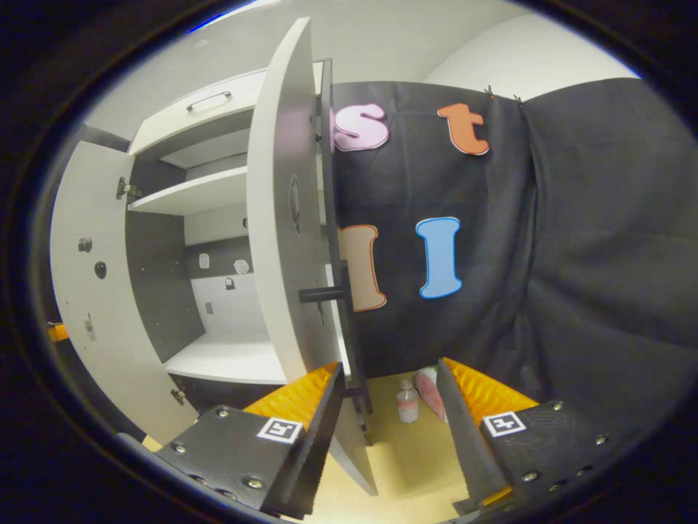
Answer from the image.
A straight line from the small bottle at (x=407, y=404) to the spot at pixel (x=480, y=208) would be 749 mm long.
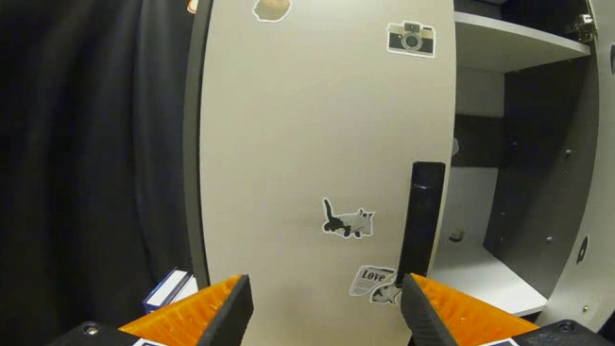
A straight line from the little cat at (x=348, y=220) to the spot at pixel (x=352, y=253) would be 40 mm long.
